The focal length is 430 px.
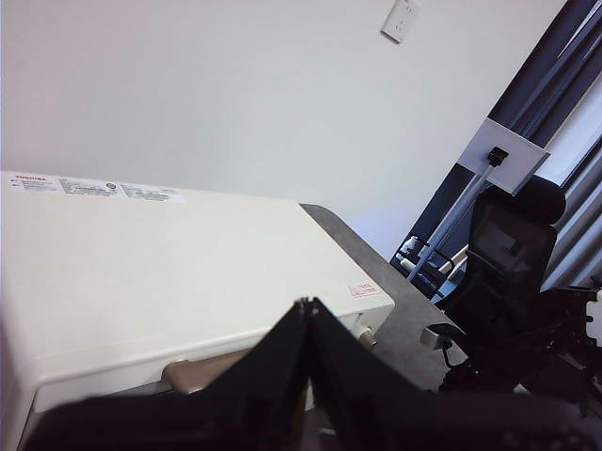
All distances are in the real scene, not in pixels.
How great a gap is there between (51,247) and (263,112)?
623 millimetres

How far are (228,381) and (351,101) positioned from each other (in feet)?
3.26

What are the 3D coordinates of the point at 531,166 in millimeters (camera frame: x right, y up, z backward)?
(894, 238, -1717)

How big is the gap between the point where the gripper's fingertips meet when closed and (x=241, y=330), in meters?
0.20

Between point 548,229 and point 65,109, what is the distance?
2219 mm

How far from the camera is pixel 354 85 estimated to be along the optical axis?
0.98 metres

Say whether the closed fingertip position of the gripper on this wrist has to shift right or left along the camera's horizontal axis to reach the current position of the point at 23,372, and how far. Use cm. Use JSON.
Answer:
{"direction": "left", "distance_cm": 14.8}

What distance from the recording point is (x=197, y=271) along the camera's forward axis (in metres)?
0.35

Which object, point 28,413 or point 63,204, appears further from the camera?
point 63,204

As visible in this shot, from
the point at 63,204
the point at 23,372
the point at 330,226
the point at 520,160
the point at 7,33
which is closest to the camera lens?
the point at 23,372

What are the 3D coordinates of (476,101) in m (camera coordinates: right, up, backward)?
(0.539, 0.403, -1.376)

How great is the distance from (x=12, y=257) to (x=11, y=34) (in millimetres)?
419

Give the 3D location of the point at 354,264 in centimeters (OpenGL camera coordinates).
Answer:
(5.5, -4.6, -50.9)

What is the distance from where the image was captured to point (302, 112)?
929 mm

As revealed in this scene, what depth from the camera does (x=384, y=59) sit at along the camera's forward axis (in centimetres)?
99.7

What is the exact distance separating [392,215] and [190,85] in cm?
94.4

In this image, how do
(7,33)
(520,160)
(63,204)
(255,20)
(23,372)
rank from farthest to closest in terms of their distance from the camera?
(520,160) > (255,20) > (7,33) > (63,204) > (23,372)

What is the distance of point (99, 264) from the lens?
303mm

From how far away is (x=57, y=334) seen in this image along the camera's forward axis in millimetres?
240

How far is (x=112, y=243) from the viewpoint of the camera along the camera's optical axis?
32.8 cm

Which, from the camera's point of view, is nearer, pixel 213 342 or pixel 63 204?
pixel 213 342

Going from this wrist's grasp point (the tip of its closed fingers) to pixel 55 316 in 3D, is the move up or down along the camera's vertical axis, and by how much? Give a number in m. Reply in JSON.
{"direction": "down", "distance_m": 0.023}

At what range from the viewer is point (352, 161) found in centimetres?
116.2

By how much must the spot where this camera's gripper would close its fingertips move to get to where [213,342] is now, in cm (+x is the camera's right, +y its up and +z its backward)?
(-6.6, -5.0, -17.0)

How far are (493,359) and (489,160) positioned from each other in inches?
58.58

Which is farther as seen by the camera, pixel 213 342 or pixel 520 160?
pixel 520 160

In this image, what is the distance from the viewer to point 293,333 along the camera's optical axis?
0.341 ft
